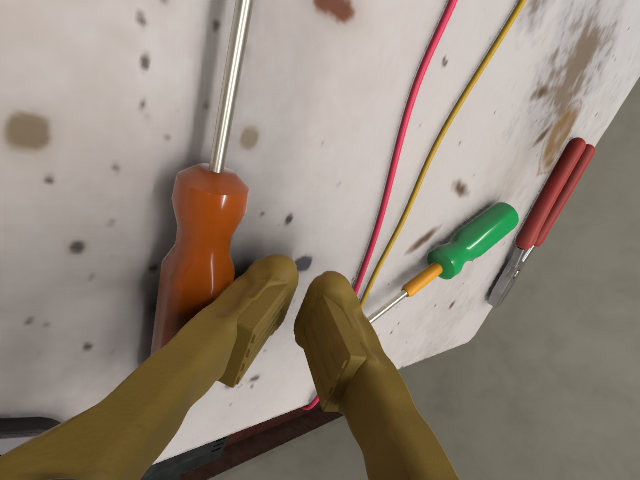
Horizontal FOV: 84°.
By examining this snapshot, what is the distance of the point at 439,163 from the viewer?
0.606 ft

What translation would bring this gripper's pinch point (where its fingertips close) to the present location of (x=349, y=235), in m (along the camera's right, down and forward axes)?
(0.022, -0.023, 0.031)

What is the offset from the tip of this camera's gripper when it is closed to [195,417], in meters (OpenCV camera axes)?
(-0.046, 0.057, 0.023)

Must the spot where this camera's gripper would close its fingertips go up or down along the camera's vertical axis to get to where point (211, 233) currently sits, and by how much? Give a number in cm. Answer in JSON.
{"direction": "up", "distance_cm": 2.2}

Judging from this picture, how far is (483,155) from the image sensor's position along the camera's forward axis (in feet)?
0.70

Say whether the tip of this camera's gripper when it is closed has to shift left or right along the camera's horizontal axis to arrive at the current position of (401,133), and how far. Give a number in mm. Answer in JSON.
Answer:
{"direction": "right", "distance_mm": 43}

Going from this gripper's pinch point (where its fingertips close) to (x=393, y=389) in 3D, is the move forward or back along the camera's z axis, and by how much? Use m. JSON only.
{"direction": "back", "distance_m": 0.042}

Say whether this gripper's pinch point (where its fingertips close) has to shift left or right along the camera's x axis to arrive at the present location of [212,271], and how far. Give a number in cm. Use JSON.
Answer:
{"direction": "left", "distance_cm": 2.1}

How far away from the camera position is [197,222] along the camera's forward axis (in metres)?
0.09

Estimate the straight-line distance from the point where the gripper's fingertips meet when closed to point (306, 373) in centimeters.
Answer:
8.9

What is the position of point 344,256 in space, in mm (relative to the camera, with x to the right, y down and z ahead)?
(12, 8, 170)

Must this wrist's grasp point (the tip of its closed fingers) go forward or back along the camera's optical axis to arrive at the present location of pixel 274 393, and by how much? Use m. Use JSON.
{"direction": "forward", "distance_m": 0.057}

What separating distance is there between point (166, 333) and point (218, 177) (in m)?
0.05

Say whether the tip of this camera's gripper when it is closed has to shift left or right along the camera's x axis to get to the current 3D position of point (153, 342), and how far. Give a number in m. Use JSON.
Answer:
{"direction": "left", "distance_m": 0.044}

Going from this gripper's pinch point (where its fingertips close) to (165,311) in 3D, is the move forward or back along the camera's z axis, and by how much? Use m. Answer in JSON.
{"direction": "back", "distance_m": 0.030}

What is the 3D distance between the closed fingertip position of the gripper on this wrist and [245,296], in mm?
34

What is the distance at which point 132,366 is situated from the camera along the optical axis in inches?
4.76

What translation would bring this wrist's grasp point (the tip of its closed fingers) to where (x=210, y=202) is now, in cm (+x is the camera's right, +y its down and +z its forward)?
(-1.9, -3.0, -4.5)
